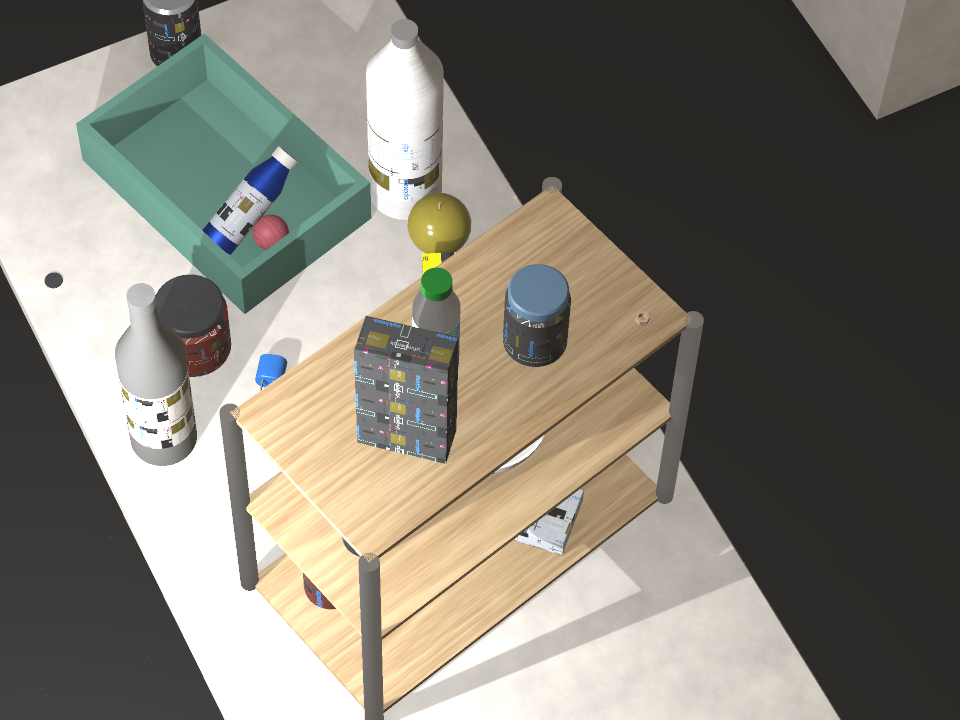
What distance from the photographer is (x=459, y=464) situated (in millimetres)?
2634

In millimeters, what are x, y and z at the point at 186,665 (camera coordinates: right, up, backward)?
(-391, -407, -3592)

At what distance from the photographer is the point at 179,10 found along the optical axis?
3.24 metres

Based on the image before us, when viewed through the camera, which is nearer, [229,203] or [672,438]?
[672,438]

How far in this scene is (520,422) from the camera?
2660 millimetres

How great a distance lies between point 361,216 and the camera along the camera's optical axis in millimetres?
3212

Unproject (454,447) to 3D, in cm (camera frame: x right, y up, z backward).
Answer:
(-2.5, -8.6, -264.4)

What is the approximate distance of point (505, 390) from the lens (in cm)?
267.8

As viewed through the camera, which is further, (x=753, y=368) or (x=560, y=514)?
(x=753, y=368)

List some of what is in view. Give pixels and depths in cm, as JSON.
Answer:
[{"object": "ball", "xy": [269, 231], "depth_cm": 317.1}, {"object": "jar", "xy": [197, 320], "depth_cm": 304.0}]

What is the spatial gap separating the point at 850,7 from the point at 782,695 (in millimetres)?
1418

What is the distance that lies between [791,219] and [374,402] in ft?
5.06

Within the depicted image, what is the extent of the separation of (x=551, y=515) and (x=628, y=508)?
94 mm

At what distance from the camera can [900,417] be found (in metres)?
3.81

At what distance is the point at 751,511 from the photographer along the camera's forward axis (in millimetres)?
3730

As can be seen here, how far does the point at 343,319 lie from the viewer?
10.369 ft

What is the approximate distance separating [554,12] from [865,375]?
78.1 cm
